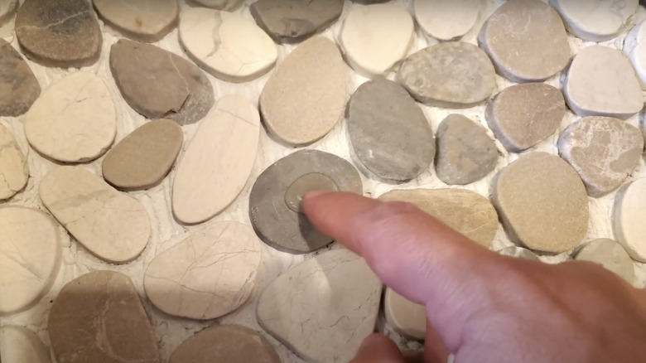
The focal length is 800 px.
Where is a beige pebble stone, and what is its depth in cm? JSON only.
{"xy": [96, 214], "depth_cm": 28.6}
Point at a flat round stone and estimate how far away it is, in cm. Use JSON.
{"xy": [217, 161], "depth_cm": 29.8}
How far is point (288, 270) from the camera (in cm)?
29.1
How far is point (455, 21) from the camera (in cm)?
32.8
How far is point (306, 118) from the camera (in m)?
0.306
